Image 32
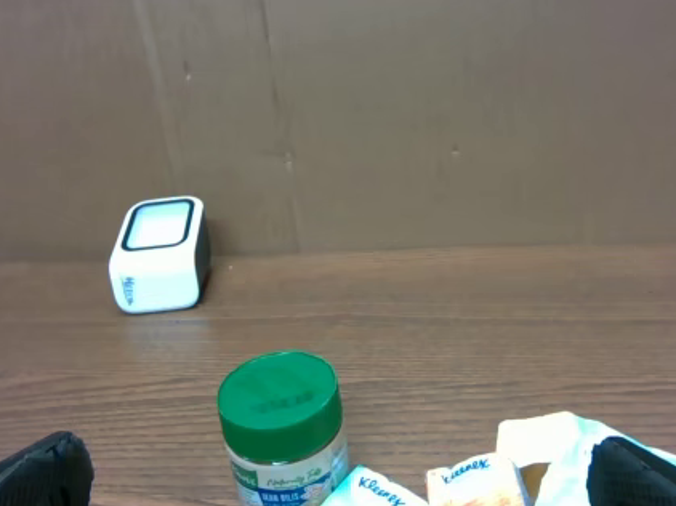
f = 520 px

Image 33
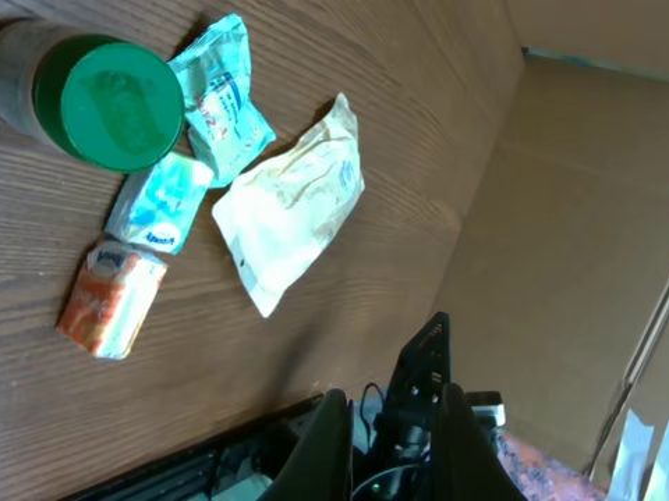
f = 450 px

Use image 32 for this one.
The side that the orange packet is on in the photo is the right.
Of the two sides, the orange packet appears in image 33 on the left.
